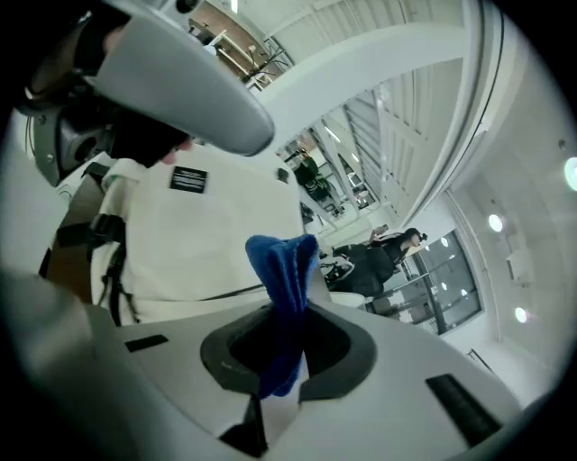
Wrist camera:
Prompt: Distance, pixel (371,156) to pixel (408,163), in meters?
Response: About 1.74 metres apart.

Prompt: Using depth, how far is pixel (393,300) from pixel (369,273), in meters?
Response: About 4.79 metres, straight-line.

Prompt: distance from pixel (208,222) to pixel (352,242), in meters?
Response: About 5.58 metres.

Prompt: Give the depth of pixel (361,236) relative to the camera. Use meters.
Response: Looks like 4.99 metres.

Prompt: Is pixel (393,300) set back farther from the camera than pixel (369,273)? Answer yes or no.
Response: yes

Prompt: Give me the range from the camera to pixel (408,163). Use meters.
Response: 2.05 metres from the camera.

